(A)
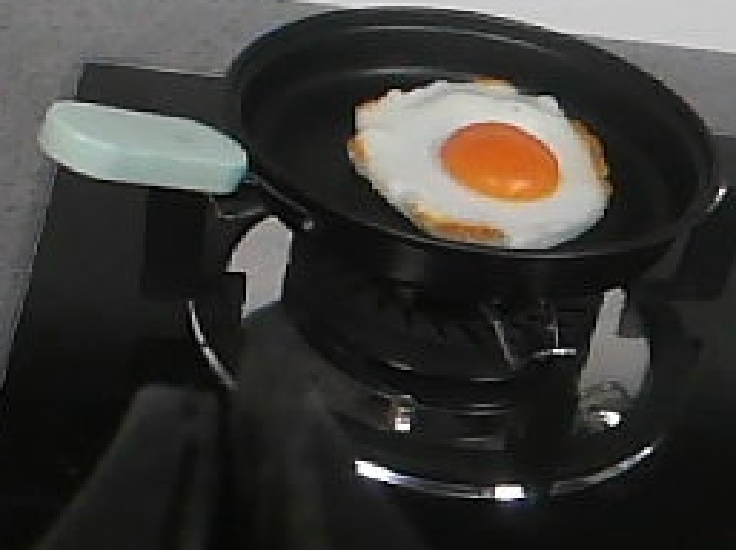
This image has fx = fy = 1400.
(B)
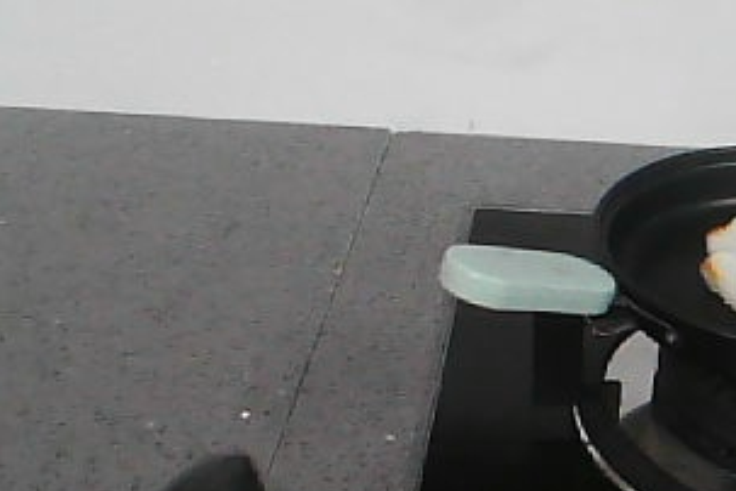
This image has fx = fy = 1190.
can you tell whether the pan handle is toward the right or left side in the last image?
right

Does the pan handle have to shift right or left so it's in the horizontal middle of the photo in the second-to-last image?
right

